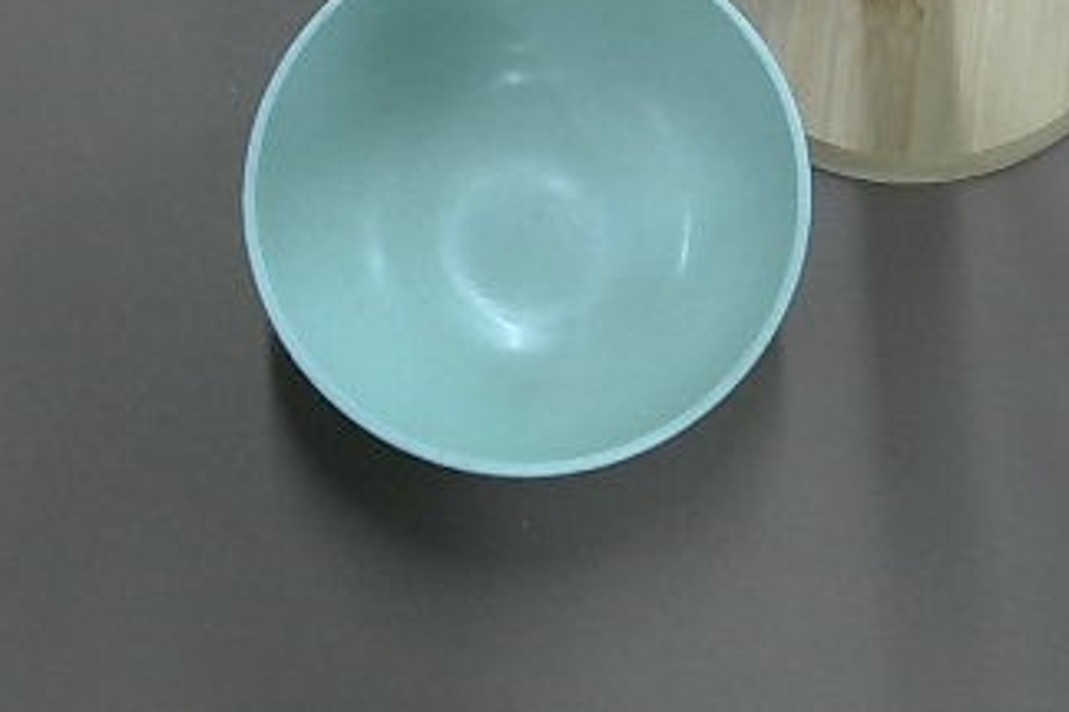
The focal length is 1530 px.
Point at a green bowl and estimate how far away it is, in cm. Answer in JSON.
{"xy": [524, 180], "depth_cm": 41.2}
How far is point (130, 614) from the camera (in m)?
0.395
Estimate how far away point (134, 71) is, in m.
0.427
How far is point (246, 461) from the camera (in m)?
0.404
